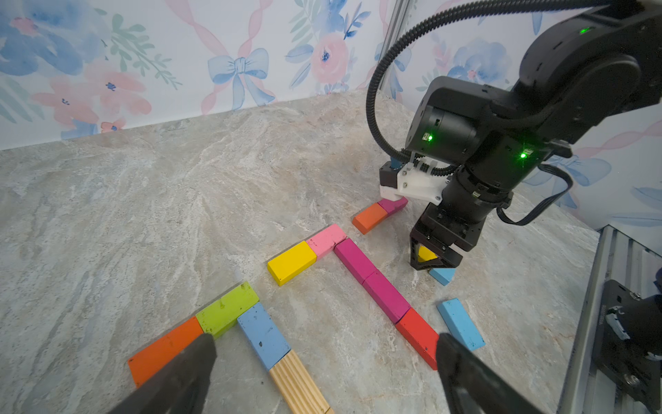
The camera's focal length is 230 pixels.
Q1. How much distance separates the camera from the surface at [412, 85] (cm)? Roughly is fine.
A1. 74 cm.

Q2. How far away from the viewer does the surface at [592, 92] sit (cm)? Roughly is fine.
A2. 16 cm.

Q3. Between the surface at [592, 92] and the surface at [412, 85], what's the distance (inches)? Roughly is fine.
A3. 26 in.

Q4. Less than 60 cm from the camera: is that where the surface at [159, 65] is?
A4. Yes.

